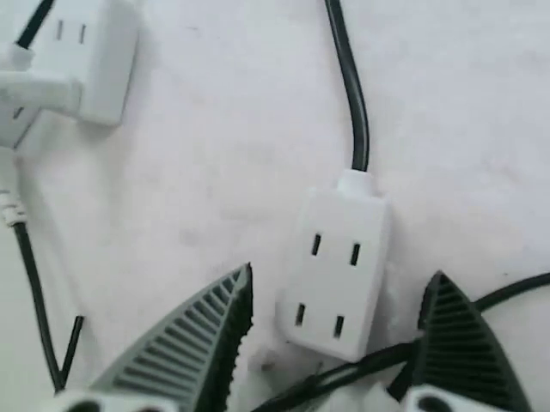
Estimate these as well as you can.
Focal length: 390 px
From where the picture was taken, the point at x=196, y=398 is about 7.9 cm away.
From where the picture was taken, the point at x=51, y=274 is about 17.4 cm away.
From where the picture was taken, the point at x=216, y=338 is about 9.5 cm away.
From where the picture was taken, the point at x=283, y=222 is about 14.2 cm away.
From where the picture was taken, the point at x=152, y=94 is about 15.7 cm away.
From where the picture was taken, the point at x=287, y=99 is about 14.1 cm away.
